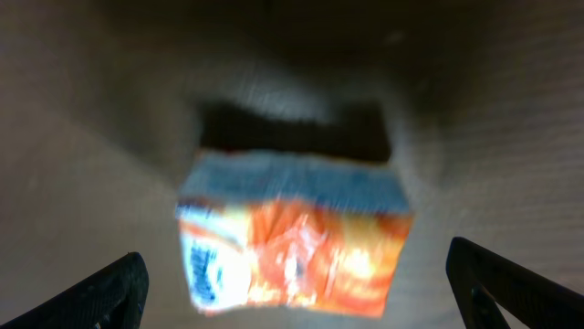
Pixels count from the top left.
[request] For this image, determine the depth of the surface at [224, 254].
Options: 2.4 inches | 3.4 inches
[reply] 3.4 inches
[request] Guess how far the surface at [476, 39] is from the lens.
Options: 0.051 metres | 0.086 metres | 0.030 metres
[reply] 0.086 metres
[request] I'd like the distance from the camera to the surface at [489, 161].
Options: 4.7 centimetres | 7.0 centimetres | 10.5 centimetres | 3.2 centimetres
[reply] 10.5 centimetres
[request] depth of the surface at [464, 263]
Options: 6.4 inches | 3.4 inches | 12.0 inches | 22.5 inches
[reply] 3.4 inches
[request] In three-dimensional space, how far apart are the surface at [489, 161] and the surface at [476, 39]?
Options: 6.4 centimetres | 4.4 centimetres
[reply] 4.4 centimetres
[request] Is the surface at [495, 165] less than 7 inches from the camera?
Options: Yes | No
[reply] Yes
